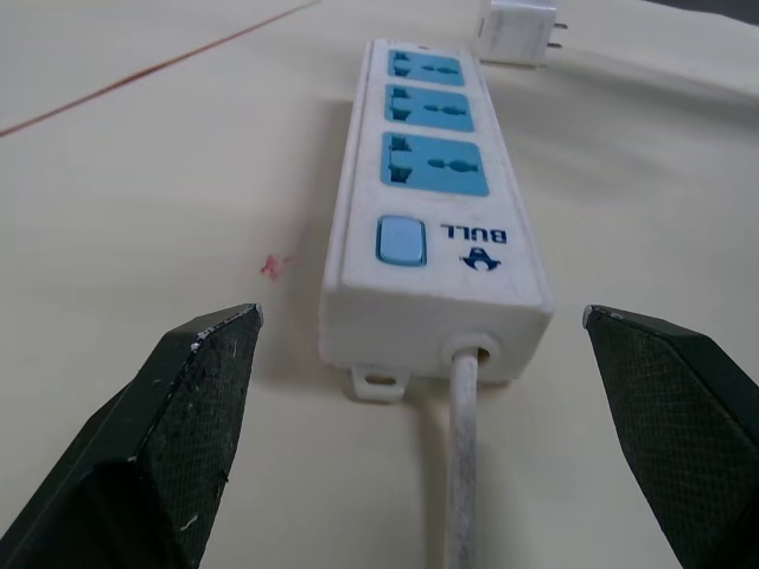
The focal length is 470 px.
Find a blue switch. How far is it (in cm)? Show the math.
Position in the image: (401, 240)
Edges: (376, 241), (425, 241)
Span in the image = 425 − 376 = 49 px
Actual span ≈ 1.2 cm
Depth = focal length × actual span / span in the image = 470 × 1.2 / 49 = 11.5 cm
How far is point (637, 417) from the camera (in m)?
0.081
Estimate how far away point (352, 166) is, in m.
0.144
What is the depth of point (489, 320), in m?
0.111
